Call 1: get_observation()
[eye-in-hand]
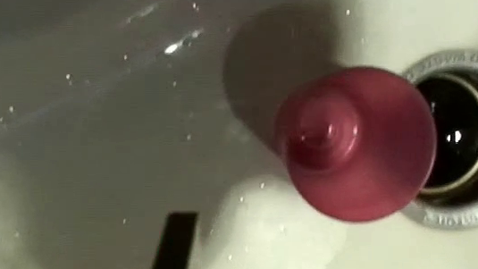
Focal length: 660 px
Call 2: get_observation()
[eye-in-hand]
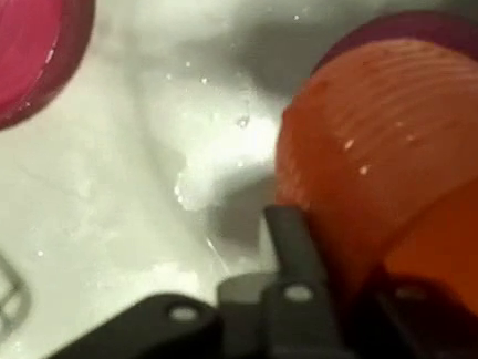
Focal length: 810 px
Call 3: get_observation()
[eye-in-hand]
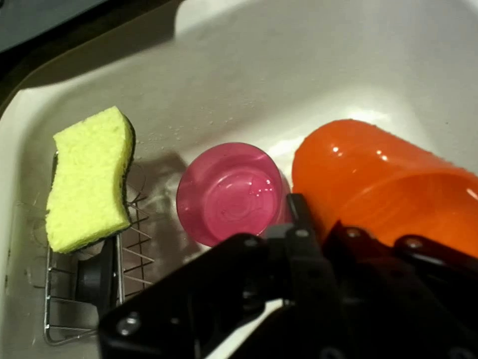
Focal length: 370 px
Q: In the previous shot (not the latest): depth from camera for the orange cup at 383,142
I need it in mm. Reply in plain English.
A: The orange cup at 383,142 is at a depth of 161 millimetres.
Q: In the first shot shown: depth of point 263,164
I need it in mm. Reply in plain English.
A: The scene depth at point 263,164 is 398 millimetres.
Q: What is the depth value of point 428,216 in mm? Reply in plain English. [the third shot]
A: The distance from the camera to point 428,216 is 176 millimetres.
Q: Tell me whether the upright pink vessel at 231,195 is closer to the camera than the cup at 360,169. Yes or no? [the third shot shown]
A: no
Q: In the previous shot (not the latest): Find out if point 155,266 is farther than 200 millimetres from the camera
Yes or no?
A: yes
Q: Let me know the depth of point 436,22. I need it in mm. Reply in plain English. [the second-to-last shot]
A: Point 436,22 is at a depth of 267 millimetres.
